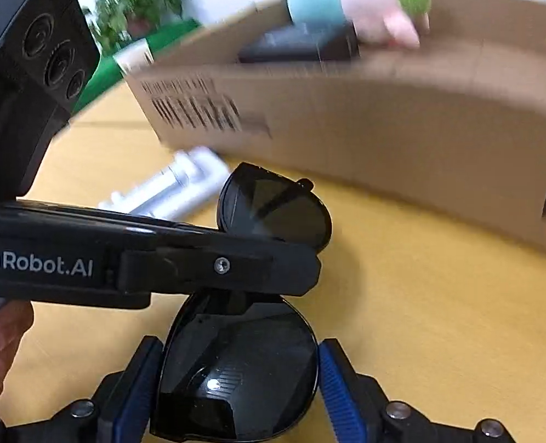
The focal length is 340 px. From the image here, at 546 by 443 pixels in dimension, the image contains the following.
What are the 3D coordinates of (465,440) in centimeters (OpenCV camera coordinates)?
(5.1, 5.3, 6.1)

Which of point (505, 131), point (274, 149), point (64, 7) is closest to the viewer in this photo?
point (64, 7)

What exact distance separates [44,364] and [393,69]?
1.349ft

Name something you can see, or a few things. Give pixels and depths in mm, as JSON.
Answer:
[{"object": "open cardboard box", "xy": [427, 121], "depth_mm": 136}]

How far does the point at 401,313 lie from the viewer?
148 millimetres

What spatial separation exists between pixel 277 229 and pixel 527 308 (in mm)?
129

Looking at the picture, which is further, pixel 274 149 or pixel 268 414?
pixel 274 149

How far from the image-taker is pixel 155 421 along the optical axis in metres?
0.088

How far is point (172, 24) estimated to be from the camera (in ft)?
3.739

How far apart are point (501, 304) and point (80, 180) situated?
1.381ft

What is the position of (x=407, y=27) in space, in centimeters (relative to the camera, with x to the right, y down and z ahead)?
(14.9, -21.3, 30.4)

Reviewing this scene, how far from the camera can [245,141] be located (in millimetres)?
238

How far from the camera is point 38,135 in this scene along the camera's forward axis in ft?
0.366

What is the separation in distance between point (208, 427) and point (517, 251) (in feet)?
0.560

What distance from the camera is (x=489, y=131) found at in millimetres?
118

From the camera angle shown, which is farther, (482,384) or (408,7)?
(408,7)

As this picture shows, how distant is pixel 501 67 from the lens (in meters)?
0.276

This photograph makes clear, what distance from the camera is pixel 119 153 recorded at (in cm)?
37.3
